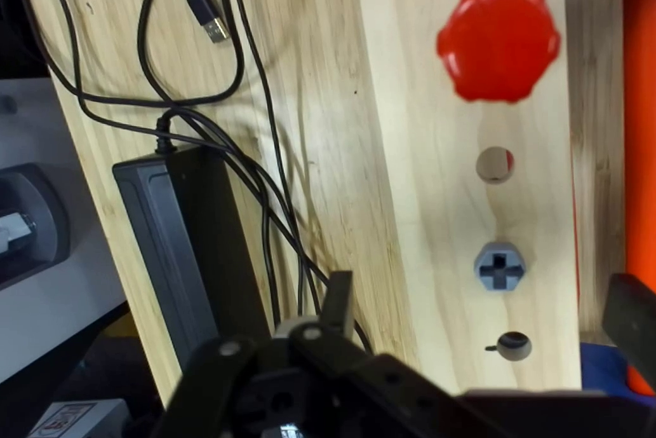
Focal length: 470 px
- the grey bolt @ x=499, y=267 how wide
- Approximately 1.9 centimeters.
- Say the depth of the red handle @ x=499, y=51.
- Approximately 9.1 centimeters.
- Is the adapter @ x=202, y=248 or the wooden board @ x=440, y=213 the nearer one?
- The wooden board.
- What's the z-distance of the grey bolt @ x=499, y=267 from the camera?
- Approximately 18.5 centimeters.
